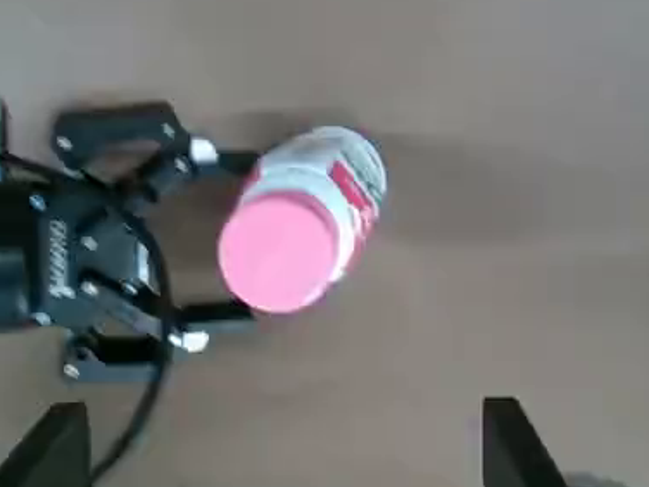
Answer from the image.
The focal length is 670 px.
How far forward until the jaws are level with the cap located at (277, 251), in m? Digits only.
0.066

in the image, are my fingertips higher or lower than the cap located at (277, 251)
Lower

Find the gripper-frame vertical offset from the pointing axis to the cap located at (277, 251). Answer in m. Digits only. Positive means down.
-0.021

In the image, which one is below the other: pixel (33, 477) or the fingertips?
Pixel (33, 477)

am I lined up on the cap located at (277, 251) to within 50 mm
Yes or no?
Yes

